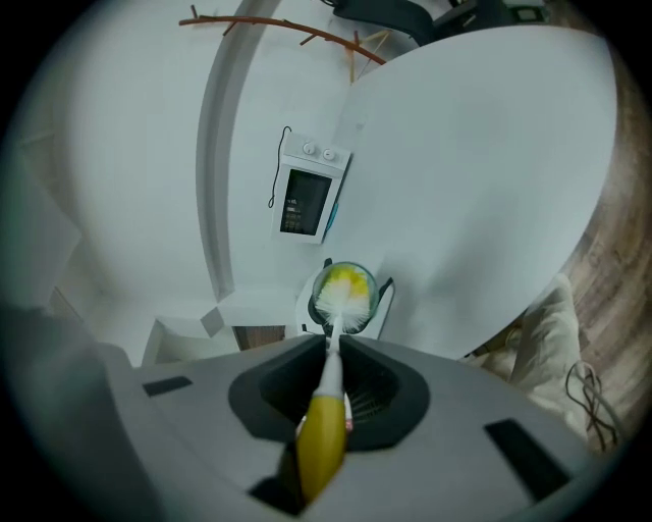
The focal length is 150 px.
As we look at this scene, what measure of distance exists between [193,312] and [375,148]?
69.06 inches

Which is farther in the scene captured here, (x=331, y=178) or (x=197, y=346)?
(x=197, y=346)

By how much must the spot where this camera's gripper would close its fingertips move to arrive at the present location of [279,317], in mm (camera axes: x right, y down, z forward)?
(-538, 561, 1427)

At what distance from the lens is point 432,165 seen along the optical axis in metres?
0.239

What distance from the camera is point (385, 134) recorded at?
355mm

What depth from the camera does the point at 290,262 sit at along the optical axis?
4.345 ft

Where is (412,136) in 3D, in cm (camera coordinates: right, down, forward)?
(18.7, -28.5, 27.5)

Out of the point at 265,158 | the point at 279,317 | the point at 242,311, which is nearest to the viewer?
the point at 265,158

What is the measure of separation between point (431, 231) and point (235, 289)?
5.214 ft

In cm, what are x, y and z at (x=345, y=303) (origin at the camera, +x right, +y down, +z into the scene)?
(1.7, 4.9, 16.8)

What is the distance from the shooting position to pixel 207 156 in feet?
2.175

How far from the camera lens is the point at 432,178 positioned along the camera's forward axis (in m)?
0.242

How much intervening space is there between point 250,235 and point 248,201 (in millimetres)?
258

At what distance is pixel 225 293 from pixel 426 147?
5.598 ft

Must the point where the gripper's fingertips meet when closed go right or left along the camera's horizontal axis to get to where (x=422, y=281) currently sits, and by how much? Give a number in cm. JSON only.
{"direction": "right", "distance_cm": 17.7}

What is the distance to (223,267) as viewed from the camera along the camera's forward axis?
3.819 ft

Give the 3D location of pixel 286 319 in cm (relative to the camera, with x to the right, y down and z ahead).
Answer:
(-48.0, 65.1, 157.6)

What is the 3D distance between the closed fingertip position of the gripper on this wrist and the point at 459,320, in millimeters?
226

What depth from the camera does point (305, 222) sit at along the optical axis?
0.641 meters

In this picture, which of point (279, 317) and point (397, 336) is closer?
point (397, 336)

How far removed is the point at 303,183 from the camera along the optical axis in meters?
0.529

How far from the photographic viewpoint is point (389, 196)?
0.352m

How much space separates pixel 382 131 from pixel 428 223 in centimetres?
33.4

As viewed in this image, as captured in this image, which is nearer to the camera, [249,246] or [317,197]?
[317,197]

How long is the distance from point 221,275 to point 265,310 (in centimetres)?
52.7

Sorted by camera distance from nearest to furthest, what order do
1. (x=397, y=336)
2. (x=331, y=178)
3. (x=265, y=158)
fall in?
(x=397, y=336)
(x=331, y=178)
(x=265, y=158)

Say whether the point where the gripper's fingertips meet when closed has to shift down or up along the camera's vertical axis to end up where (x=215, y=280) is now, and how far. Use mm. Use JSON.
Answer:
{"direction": "down", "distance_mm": 136}
